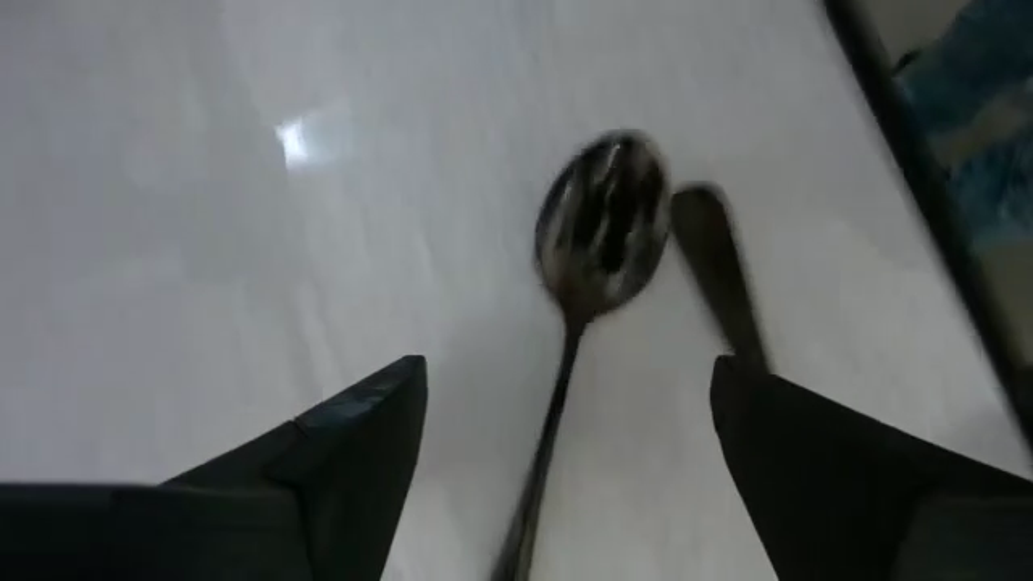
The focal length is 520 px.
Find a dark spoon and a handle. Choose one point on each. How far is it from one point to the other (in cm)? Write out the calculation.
Dark spoon: at (701, 225), depth ≈ 16.8 cm
Handle: at (518, 547), depth ≈ 15.5 cm
Difference across the image ≈ 11.4 cm
Depth difference = 16.8 − 15.5 = 1.3 cm
Straight-line distance = √(difference across the image² + depth difference²) = √(11.4² + 1.3²) = 11.5 cm
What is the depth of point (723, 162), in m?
0.173
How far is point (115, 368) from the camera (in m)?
0.156
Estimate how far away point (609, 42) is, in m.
0.177
